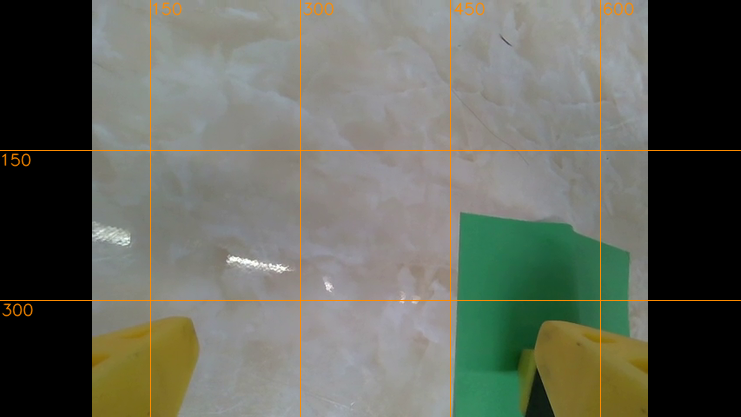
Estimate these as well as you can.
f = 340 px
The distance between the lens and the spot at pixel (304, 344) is 6.0 inches.
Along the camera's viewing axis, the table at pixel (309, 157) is 6.3 inches out.
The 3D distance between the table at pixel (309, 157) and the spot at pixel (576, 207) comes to 8.0 inches.
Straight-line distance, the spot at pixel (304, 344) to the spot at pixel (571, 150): 9.1 inches.
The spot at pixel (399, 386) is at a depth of 6.8 inches.
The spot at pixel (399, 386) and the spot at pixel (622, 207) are 9.4 inches apart.
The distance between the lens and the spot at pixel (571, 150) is 9.9 inches.
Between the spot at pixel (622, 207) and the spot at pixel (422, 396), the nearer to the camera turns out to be the spot at pixel (422, 396).
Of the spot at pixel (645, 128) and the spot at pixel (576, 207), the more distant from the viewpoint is the spot at pixel (645, 128).
